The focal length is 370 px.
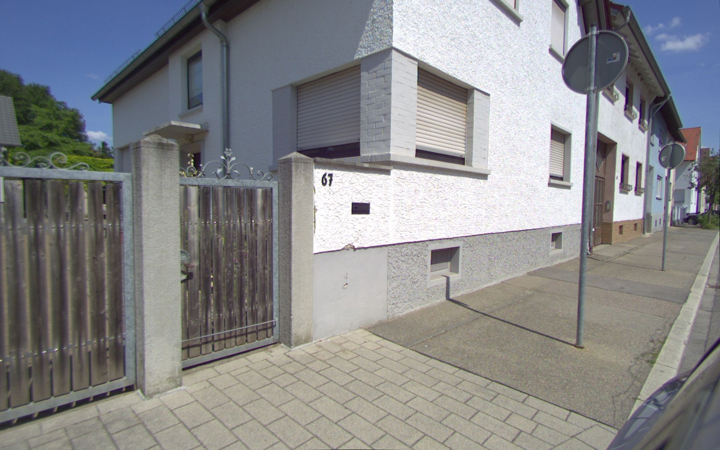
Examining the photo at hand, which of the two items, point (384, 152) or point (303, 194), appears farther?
point (384, 152)

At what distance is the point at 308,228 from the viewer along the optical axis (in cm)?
363

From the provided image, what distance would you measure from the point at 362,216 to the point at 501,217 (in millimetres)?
3636

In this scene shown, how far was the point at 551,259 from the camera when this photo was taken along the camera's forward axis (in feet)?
28.7

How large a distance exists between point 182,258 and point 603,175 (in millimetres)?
14820

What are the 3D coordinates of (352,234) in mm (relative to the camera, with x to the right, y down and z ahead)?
(-31, 141, 4091)

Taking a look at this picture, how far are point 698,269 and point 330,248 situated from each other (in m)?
10.2

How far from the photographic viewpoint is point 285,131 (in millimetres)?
6040

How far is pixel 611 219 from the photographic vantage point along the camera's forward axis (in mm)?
13790

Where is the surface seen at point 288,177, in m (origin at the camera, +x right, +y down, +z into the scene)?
(-0.63, -0.40, 3.54)

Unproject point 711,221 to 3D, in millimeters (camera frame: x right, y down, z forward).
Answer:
(27559, 79, 28776)

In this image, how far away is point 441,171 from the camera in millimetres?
5316

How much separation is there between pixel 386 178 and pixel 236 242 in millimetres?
1950

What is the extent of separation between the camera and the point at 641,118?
58.0 ft

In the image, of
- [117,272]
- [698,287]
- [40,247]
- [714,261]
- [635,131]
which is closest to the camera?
[40,247]

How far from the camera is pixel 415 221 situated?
4.92m

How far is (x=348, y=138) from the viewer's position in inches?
205

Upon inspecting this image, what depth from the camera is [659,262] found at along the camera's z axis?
9.88 m

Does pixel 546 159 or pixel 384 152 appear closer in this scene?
pixel 384 152

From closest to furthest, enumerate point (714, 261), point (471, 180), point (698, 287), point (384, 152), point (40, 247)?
point (40, 247), point (384, 152), point (471, 180), point (698, 287), point (714, 261)

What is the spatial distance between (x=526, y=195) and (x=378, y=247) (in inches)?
179

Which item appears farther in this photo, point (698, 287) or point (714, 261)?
point (714, 261)

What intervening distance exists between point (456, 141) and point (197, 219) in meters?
4.14
